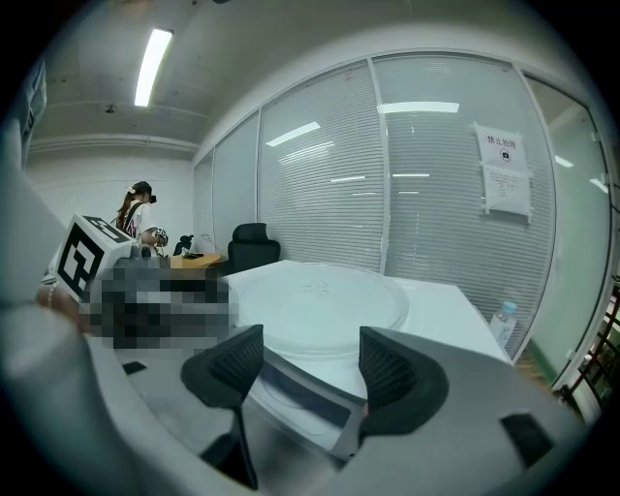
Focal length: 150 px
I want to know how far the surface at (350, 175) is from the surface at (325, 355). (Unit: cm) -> 89 centimetres
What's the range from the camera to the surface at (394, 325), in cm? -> 14 centimetres
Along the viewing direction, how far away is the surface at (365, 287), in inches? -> 10 inches
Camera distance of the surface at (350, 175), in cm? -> 78 centimetres
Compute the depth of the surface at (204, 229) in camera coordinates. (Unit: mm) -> 2073 millimetres
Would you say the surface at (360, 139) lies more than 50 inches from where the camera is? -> No
